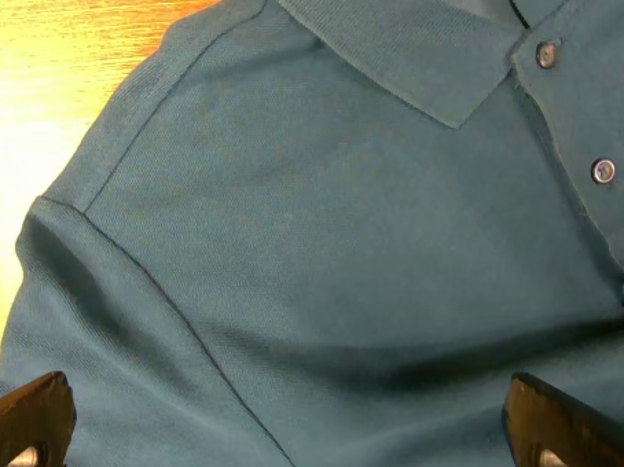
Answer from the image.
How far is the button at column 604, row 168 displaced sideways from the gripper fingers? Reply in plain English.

Roughly 0.129 metres right.

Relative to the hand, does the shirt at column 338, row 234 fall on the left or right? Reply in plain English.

Pretty sure it's right.

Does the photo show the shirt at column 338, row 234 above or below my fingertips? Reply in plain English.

The shirt at column 338, row 234 appears above the fingertips in the photo.

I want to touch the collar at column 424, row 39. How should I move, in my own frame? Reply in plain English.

Should be 0.054 metres right, 0.065 metres up and 0.126 metres forward.

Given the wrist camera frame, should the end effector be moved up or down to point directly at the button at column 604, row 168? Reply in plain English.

In the picture, up.

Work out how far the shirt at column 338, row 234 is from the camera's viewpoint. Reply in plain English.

The camera is 0.198 metres from the shirt at column 338, row 234.

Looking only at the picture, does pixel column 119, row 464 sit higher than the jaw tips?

No.

